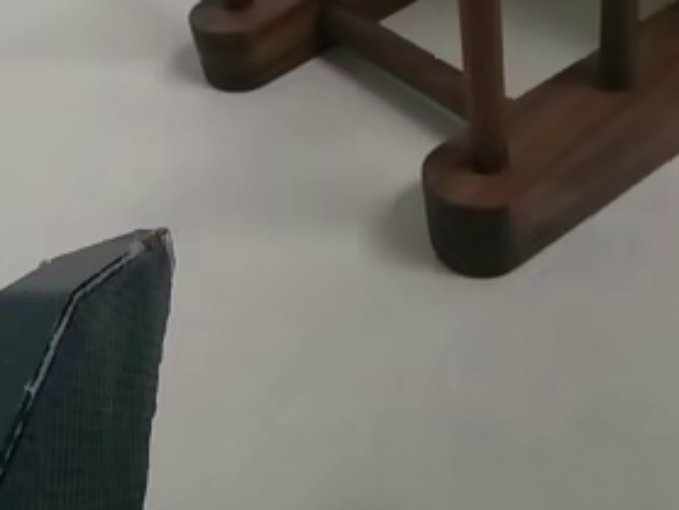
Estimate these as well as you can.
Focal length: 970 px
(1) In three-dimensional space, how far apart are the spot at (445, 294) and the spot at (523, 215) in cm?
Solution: Around 2.1 cm.
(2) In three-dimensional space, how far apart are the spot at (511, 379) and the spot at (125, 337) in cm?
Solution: Around 9.5 cm.
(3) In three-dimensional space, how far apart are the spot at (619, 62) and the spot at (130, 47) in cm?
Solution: Around 14.1 cm.
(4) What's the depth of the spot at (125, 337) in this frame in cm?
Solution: Around 9.1 cm.
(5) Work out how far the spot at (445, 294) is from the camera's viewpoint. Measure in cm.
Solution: Around 19.0 cm.
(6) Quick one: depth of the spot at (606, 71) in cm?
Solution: Around 20.1 cm.
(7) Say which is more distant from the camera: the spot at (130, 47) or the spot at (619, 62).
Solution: The spot at (130, 47).
